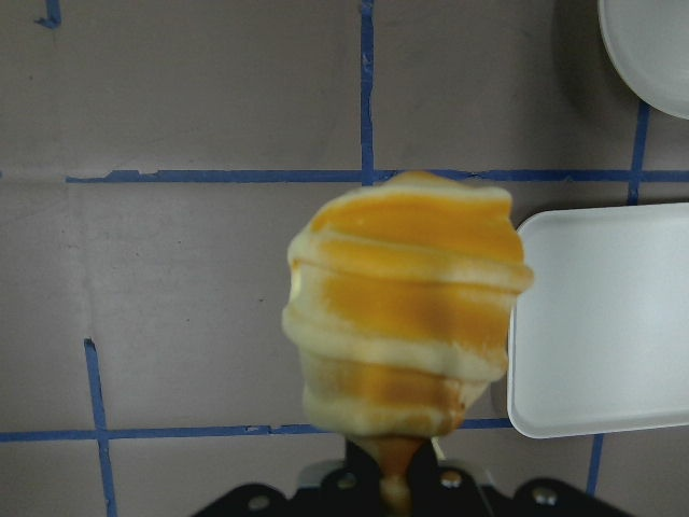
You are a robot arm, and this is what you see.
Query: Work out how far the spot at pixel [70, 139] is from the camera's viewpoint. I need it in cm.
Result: 40.3cm
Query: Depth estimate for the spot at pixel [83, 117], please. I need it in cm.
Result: 39.9cm
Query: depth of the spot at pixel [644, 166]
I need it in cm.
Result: 43.9cm
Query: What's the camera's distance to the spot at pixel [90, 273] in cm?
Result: 43.0cm
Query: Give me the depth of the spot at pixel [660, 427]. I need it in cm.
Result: 49.7cm
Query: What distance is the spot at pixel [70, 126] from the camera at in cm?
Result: 40.0cm
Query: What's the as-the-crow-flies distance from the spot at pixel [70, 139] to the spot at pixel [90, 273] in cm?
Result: 11.3cm
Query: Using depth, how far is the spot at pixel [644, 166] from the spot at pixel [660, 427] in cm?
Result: 26.3cm
